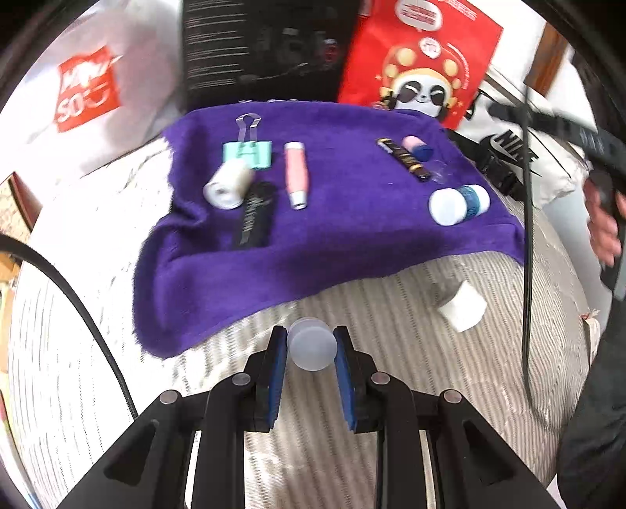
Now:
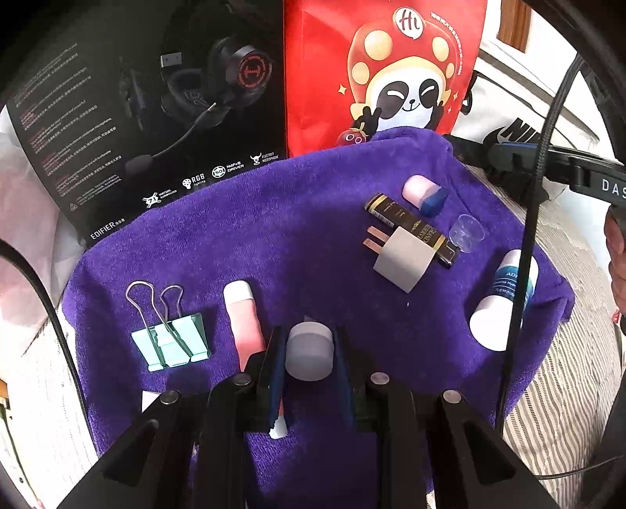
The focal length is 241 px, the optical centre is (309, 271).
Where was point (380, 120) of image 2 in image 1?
[399, 101]
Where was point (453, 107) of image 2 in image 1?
[458, 112]
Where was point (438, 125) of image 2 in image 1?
[443, 121]
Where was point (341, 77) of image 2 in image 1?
[378, 70]
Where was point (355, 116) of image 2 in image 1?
[382, 95]
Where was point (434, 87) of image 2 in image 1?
[442, 92]
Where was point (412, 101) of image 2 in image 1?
[423, 96]
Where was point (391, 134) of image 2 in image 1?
[404, 111]
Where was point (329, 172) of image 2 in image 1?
[359, 118]
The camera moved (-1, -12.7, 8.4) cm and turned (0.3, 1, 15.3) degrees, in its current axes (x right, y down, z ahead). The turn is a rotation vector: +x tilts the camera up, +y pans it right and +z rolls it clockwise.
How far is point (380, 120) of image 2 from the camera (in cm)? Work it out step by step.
In image 1: (399, 101)
Lens distortion: too large to triangulate
Depth by eye ≈ 18.0 cm
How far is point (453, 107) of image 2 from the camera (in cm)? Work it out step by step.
In image 1: (458, 112)
Lens distortion: too large to triangulate
Depth by eye ≈ 20.5 cm
